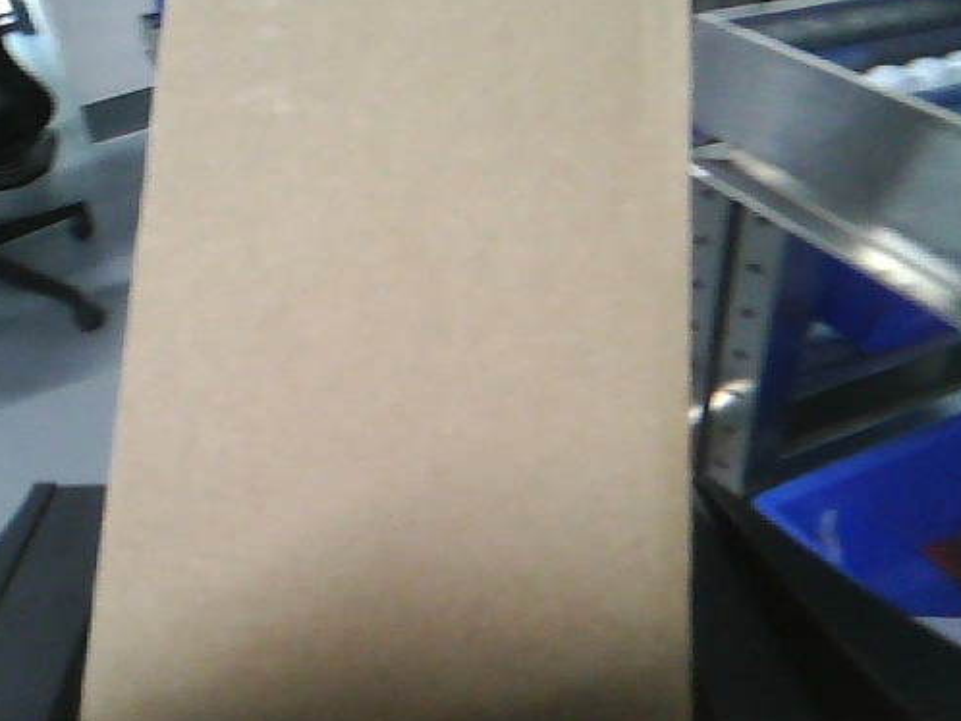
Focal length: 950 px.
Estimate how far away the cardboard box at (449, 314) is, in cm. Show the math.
True size ~ 4.6 cm
Endpoints: (130, 314), (687, 314)
Size in pixels = 687 - 130 = 557 px
Depth = focal length * true size / size in pixels = 950 * 4.6 / 557 = 7.8 cm
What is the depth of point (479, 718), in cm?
7.3
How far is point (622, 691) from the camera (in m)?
0.073
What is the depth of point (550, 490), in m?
0.076
